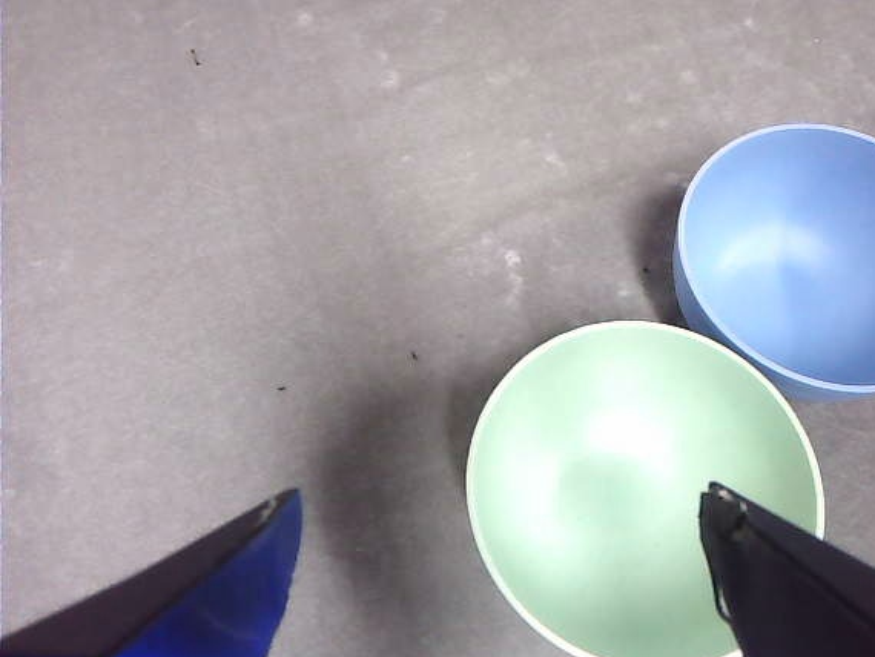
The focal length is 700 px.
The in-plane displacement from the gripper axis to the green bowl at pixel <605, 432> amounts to 5.5 centimeters right and 9.1 centimeters down.
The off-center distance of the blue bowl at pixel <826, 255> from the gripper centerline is 19.1 centimeters right.
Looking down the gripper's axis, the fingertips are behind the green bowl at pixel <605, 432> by 22.1 centimeters.
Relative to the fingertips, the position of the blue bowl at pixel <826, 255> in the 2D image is higher.
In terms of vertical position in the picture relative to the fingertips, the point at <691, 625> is further down.
